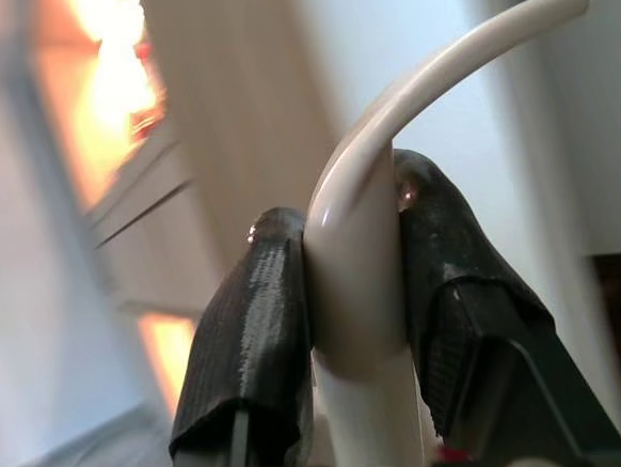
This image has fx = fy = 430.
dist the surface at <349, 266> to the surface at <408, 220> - 13 mm.
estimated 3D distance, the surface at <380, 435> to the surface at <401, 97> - 66 mm.
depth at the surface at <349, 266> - 74 mm.
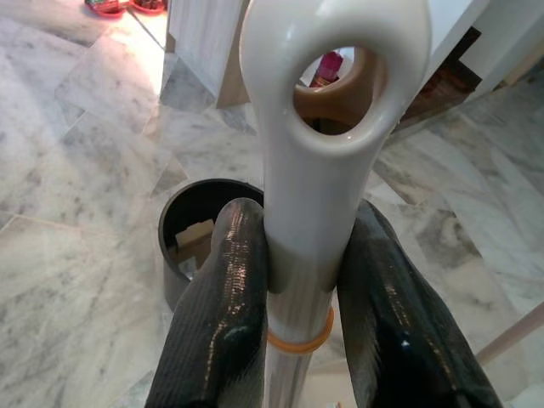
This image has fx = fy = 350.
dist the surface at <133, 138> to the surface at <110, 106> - 167 mm.
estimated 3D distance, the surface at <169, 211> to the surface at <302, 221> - 686 mm.
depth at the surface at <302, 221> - 70 mm.
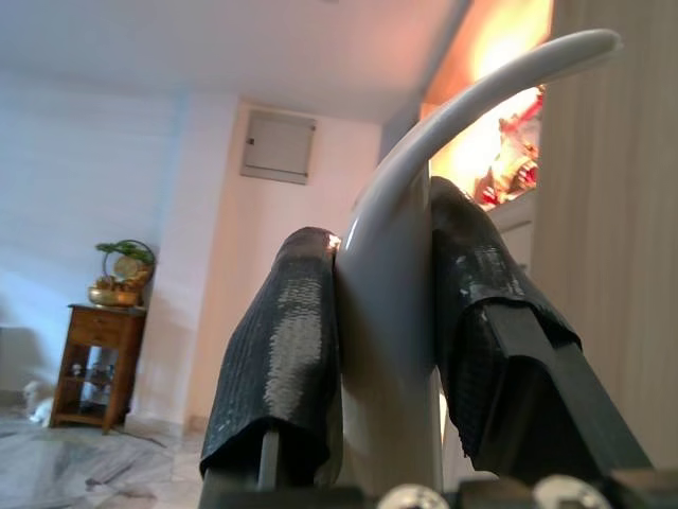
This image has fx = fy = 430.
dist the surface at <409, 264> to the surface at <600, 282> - 968 mm.
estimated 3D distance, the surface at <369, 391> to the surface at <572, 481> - 36 mm.
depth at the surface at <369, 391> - 80 mm.
